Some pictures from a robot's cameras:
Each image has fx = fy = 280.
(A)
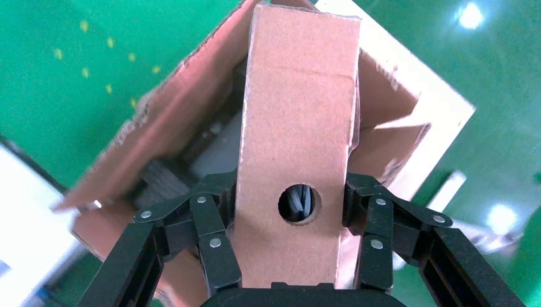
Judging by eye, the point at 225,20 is 13.6 in from the camera.
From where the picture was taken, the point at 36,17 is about 20.3 in away.
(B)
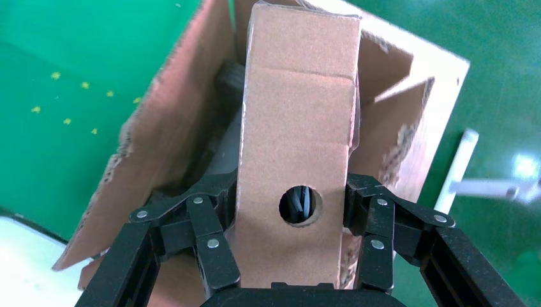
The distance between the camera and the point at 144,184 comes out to 16.5 in.
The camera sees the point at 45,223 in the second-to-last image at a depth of 20.7 in.
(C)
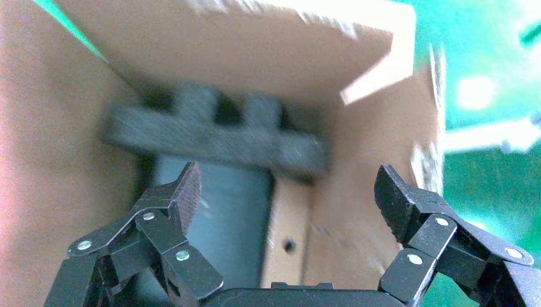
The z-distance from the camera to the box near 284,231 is 14.7 in.
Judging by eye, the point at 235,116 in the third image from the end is 22.5 in from the camera.
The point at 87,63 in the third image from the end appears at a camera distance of 20.7 in.
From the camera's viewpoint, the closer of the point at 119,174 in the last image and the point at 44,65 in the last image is the point at 44,65 in the last image.
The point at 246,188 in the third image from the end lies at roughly 5.0 in from the camera.
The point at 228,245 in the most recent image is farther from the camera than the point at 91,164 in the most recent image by 4.7 in.
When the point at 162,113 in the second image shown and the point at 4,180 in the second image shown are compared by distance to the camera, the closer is the point at 162,113 in the second image shown.
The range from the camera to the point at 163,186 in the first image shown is 18.4 in.
